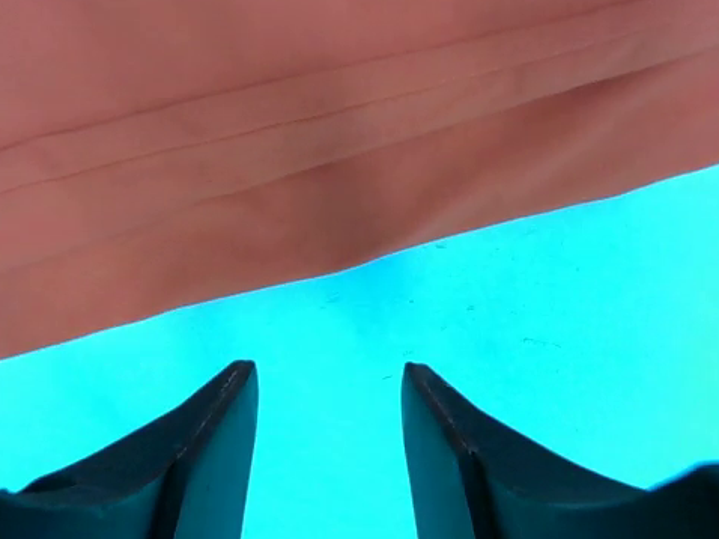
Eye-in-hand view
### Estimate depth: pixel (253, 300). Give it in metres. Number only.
0.25

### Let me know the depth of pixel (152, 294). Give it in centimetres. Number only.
24

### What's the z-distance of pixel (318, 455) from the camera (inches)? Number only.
12

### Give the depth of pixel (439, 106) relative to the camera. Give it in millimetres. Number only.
220

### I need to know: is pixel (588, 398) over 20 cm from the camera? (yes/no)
Yes.

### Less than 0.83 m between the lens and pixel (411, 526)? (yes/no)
Yes.

